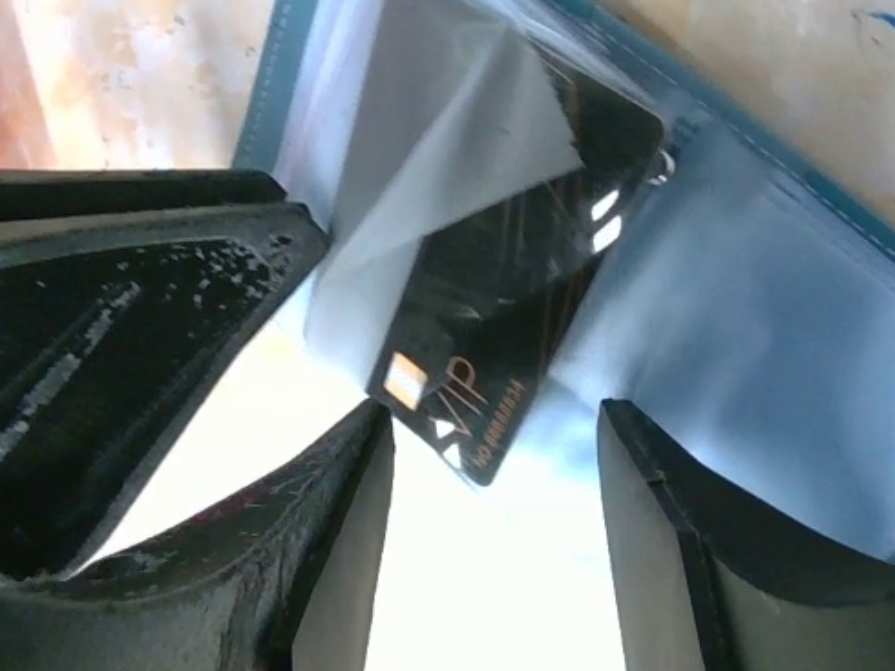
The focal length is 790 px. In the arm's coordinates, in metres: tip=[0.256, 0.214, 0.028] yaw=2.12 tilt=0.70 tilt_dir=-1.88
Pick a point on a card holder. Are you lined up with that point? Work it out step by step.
Card holder: at (835, 370)
Spot straight below the gripper: (506, 407)
Offset right in the image ≈ 0.056 m
Offset up in the image ≈ 0.015 m
Image right, in the arm's axes = (cos(yaw), sin(yaw)) = (cos(2.12), sin(2.12)) = (-0.522, 0.853)
Image up, in the arm's axes = (-sin(yaw), cos(yaw)) = (-0.853, -0.522)
Move = offset right · image right + offset up · image up = 0.056 · (-0.522, 0.853) + 0.015 · (-0.853, -0.522) = (-0.042, 0.040) m
New position = tip + move = (0.256, 0.214) + (-0.042, 0.040) = (0.214, 0.254) m
Length of the move = √((-0.042)² + 0.040²) = 0.058 m
Lined up (within 0.02 m)? 0.058 ≥ 0.02, so no
